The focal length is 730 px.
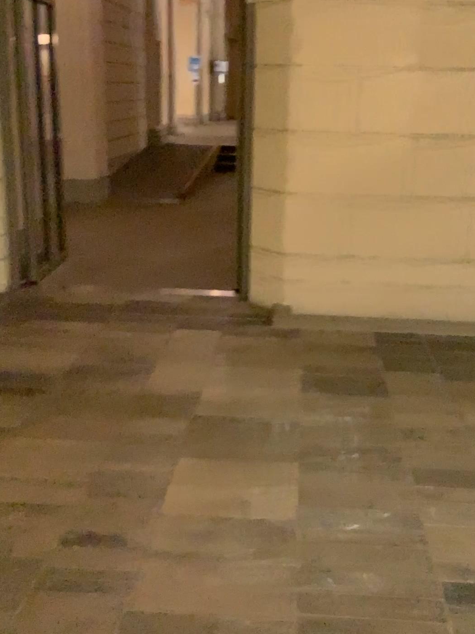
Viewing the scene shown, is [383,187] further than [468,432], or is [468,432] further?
[383,187]

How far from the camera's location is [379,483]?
288 cm

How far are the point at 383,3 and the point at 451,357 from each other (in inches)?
86.3

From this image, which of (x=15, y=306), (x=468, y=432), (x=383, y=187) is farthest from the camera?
(x=15, y=306)

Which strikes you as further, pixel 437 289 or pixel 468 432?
pixel 437 289

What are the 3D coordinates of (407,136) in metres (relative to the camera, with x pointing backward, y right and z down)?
(-4.56, 1.09, -1.15)

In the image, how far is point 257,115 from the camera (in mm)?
4750

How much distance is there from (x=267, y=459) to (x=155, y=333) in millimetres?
1633

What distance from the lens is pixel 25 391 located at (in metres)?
3.68

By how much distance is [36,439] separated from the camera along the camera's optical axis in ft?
10.5

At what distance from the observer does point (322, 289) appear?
491cm

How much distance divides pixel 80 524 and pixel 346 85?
314cm

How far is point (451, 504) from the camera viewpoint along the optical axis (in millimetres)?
2748

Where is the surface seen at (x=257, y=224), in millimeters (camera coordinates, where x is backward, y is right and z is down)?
(-4913, 136, -625)

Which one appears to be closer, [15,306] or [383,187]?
[383,187]

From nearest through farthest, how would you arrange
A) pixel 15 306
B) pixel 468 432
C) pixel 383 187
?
pixel 468 432 < pixel 383 187 < pixel 15 306

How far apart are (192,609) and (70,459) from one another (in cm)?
103

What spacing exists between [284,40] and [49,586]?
3476 millimetres

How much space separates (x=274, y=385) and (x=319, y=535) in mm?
1290

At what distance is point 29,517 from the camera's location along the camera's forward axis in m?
2.65

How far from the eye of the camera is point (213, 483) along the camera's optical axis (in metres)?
2.87

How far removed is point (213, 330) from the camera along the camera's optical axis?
454 centimetres

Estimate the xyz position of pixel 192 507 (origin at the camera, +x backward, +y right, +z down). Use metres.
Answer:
(-2.72, -0.16, 0.69)
